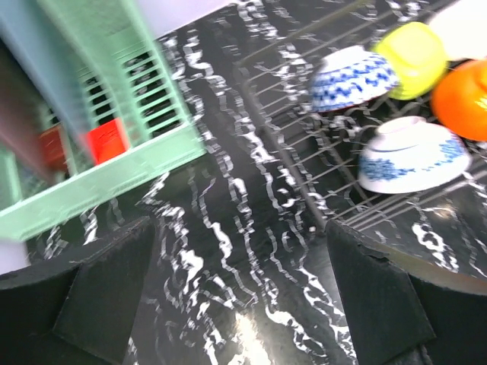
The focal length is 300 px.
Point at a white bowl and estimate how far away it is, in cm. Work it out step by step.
Pixel: (413, 155)
Endpoints: (414, 116), (414, 191)
Apparent size = 191 - 116 = 75 px
Physical size ≈ 8.3 cm
Distance from the camera = focal length · physical size / apparent size = 300 · 8.3 / 75 = 33.2 cm
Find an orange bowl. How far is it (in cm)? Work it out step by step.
Pixel: (459, 99)
Endpoints: (459, 66), (459, 134)
Apparent size = 134 - 66 = 68 px
Physical size ≈ 9.1 cm
Distance from the camera = focal length · physical size / apparent size = 300 · 9.1 / 68 = 40.1 cm
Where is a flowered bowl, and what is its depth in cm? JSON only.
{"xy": [354, 75], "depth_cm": 35.2}
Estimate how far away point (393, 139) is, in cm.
32.1
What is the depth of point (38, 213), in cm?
41.9
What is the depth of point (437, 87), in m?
0.41
